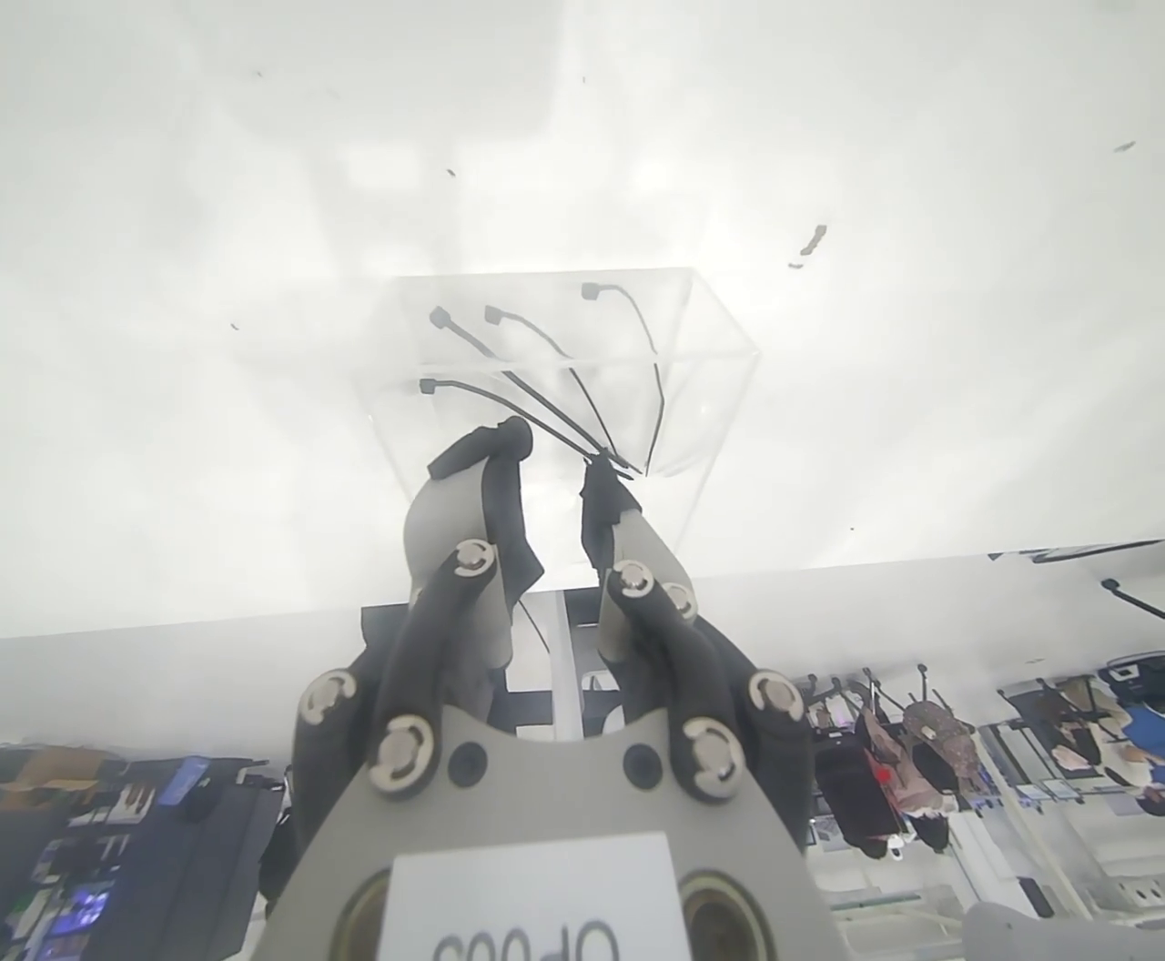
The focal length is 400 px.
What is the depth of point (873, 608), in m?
2.211
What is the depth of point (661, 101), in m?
0.090
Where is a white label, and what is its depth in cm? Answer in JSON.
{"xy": [592, 899], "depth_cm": 4.9}
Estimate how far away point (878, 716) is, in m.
3.234
